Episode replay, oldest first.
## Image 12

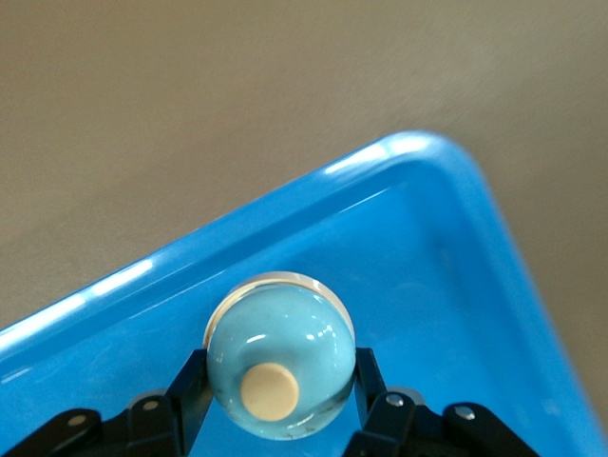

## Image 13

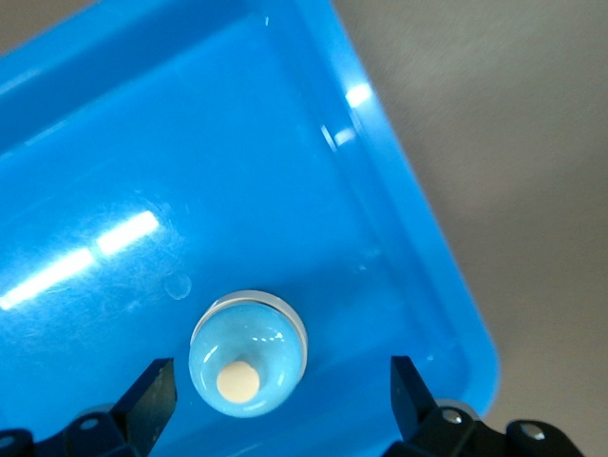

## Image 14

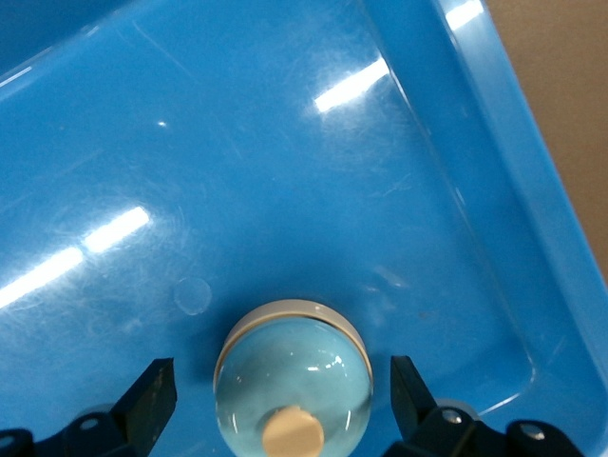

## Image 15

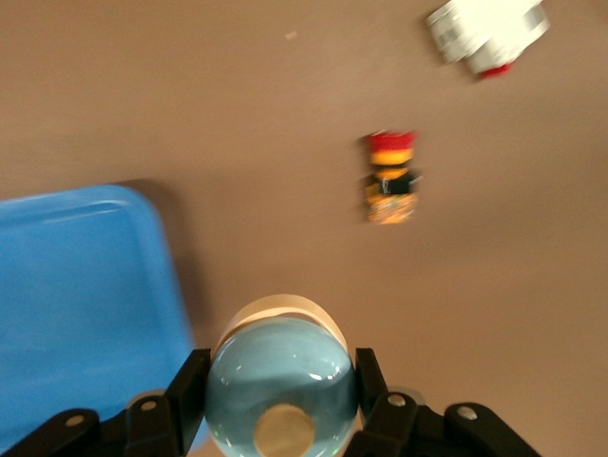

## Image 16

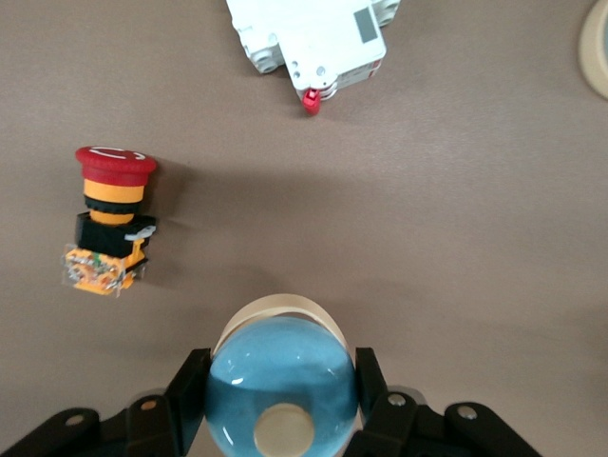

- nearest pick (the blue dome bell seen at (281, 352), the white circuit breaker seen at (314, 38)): blue dome bell
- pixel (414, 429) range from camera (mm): 103
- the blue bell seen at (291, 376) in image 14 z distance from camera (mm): 123
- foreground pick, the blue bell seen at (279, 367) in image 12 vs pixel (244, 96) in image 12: blue bell seen at (279, 367) in image 12
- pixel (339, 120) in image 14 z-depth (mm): 144
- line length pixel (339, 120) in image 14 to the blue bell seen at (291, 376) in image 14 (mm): 96
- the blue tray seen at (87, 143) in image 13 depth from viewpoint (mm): 200
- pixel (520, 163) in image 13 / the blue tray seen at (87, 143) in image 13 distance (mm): 240
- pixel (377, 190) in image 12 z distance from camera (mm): 196
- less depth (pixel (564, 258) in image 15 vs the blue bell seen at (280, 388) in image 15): blue bell seen at (280, 388) in image 15
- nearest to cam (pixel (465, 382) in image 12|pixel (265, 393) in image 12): pixel (265, 393) in image 12
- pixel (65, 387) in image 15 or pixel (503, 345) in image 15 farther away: pixel (503, 345) in image 15
